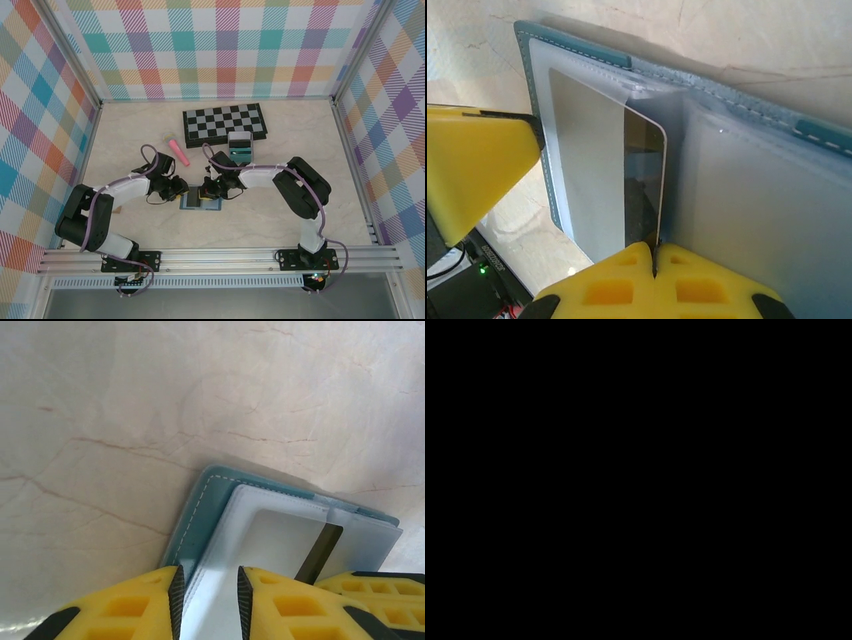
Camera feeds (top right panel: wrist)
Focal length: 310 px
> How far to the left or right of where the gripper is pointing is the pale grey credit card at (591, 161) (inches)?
0.8 in to the left.
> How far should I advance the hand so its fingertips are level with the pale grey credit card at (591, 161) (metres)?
0.018 m.
